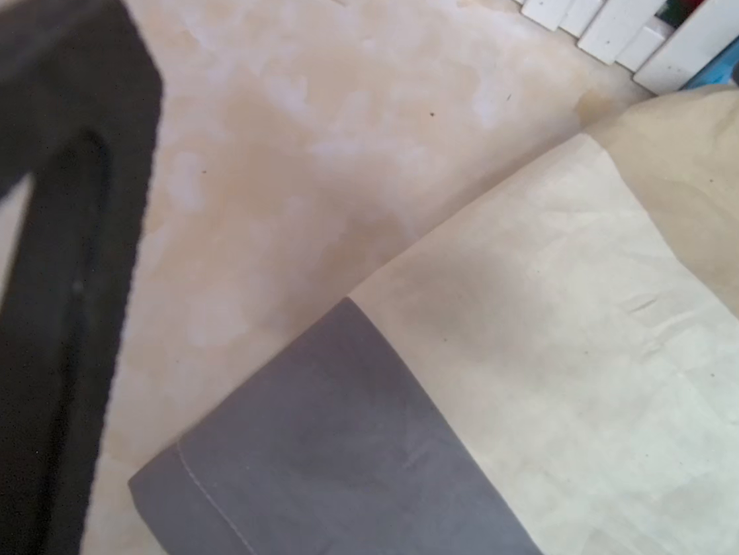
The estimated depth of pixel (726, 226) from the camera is 0.201 m.
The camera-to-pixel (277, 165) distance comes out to 0.244 m.
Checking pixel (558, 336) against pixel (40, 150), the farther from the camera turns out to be pixel (558, 336).
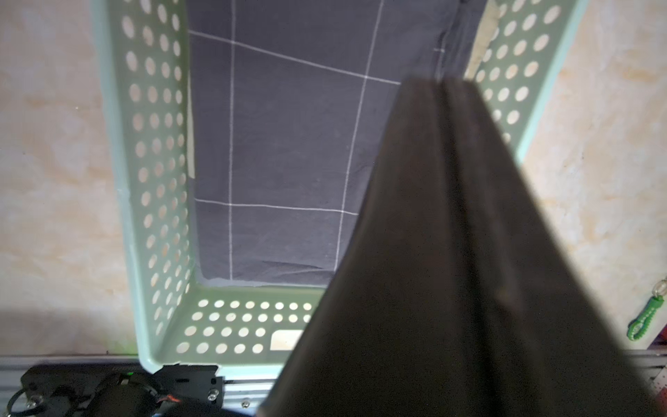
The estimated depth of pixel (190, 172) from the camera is 0.201 m.
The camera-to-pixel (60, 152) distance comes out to 0.210 m.
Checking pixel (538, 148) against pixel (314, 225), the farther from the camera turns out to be pixel (538, 148).
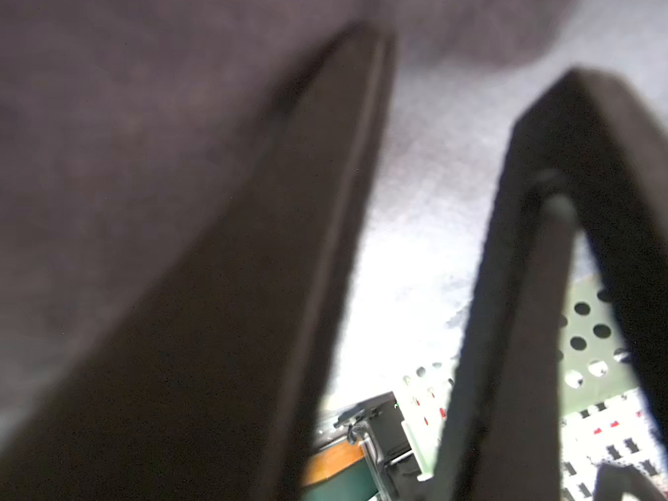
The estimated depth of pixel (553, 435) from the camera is 0.074 m.
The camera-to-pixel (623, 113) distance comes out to 0.070 m.
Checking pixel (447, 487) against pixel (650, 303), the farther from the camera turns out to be pixel (447, 487).
